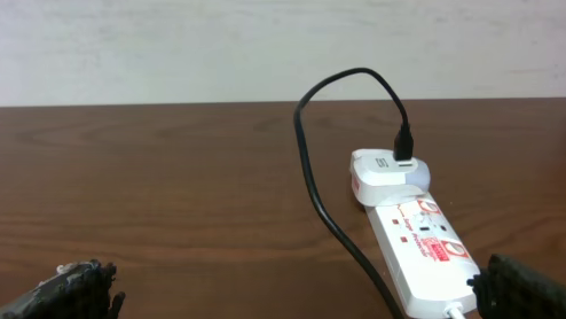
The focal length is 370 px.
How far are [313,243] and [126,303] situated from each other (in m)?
0.16

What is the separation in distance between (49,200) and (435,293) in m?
0.39

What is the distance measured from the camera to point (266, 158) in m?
0.47

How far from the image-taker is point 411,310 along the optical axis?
271 millimetres

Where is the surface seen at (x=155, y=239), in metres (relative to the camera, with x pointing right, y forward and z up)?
(-0.119, 0.347, -0.074)

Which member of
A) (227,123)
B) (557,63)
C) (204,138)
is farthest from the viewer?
(557,63)

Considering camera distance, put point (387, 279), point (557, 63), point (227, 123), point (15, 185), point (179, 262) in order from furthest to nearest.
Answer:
point (557, 63), point (227, 123), point (15, 185), point (179, 262), point (387, 279)

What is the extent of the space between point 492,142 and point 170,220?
1.403 ft

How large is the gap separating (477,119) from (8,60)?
0.72 metres

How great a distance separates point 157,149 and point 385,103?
0.36 metres

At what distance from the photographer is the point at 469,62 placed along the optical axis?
1.990ft

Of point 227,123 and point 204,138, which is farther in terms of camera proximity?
point 227,123

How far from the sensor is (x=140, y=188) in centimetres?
41.6

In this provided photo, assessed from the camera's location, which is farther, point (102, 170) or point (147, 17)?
point (147, 17)

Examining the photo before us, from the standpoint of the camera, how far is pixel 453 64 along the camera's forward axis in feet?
1.99

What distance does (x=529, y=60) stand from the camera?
609mm

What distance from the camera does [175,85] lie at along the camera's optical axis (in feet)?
1.97

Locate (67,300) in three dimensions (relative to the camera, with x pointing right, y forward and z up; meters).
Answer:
(-0.045, 0.078, -0.029)

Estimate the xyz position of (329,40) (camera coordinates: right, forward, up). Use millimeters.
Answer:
(72, 577, 184)

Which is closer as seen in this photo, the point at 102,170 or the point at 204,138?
the point at 102,170

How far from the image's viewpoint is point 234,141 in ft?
1.65

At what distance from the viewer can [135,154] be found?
1.577 ft

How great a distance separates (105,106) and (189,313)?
44.9cm
